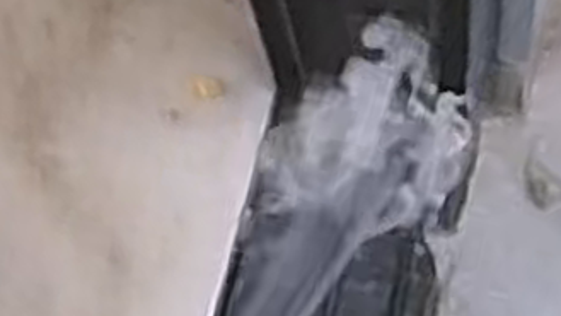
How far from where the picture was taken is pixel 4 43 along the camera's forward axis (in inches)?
29.27

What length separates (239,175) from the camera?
27.31 inches

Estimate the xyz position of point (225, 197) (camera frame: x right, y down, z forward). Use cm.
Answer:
(-2.9, 2.1, 69.0)

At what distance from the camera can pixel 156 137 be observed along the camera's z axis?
2.327 ft

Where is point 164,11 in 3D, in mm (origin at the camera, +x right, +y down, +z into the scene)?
(-66, -83, 737)

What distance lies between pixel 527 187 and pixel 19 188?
281 millimetres

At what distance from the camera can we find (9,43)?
2.435 ft

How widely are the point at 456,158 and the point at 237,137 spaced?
0.12m

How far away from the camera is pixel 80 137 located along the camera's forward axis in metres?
0.71

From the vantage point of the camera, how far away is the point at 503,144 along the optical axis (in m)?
0.74

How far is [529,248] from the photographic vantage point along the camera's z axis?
2.360ft

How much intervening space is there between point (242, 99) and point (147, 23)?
0.07 m

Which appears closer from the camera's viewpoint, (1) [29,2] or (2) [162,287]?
(2) [162,287]

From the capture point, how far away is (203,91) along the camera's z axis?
71.6 cm

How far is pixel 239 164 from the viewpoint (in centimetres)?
69.7

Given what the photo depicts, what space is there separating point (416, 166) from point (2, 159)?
0.23 meters

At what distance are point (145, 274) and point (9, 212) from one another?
0.283 ft

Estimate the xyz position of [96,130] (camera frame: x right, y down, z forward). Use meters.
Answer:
(-0.101, -0.015, 0.714)

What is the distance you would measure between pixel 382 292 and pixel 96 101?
189mm

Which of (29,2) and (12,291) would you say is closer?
(12,291)
